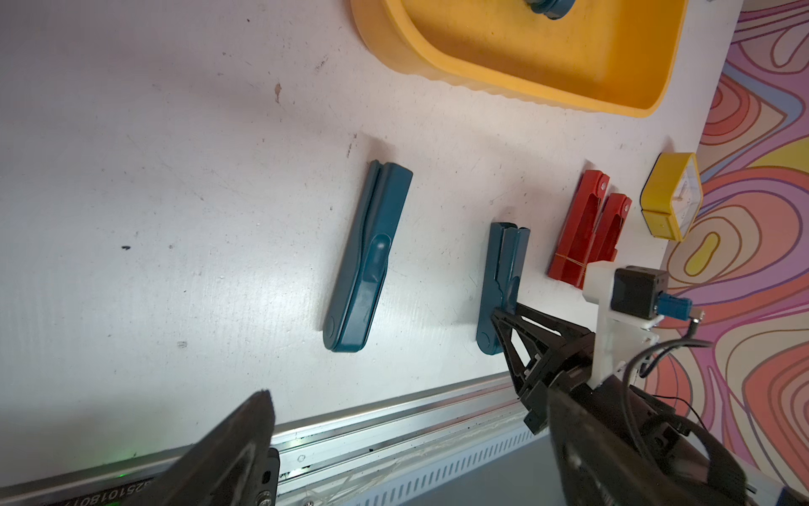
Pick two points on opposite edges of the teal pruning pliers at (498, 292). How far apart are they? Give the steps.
Actual span ≈ 14.3 cm
Edges: (487, 354), (511, 223)
Apparent span = √((511 - 487)² + (354 - 223)²) = 133 px
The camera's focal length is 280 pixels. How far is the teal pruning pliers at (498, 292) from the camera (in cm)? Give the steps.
Depth = focal length · actual span / apparent span = 280 · 14.3 / 133 = 30.1 cm
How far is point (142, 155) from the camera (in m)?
0.155
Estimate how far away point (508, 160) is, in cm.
30.0
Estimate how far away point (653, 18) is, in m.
0.303
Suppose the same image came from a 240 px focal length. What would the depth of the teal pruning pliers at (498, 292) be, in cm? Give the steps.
Depth = focal length · actual span / apparent span = 240 · 14.3 / 133 = 25.8 cm
